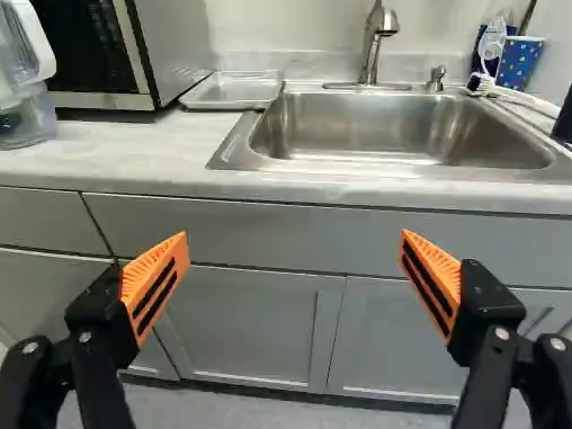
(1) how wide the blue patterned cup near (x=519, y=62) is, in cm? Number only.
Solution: 8.8
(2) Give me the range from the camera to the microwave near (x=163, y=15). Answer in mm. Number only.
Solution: 531
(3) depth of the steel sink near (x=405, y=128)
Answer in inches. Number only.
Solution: 31.0
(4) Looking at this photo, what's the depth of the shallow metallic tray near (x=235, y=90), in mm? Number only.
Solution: 751
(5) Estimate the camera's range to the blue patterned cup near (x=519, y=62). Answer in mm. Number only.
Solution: 658
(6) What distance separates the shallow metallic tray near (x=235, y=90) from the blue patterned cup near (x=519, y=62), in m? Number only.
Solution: 0.734
